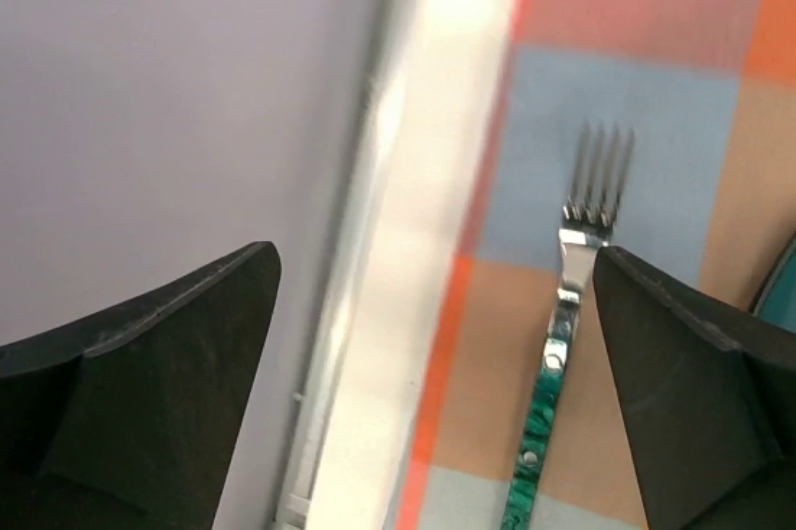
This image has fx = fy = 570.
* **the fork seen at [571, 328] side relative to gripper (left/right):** right
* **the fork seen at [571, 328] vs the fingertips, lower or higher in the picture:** lower
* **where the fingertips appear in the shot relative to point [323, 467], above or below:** above
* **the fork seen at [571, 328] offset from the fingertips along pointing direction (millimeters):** 36
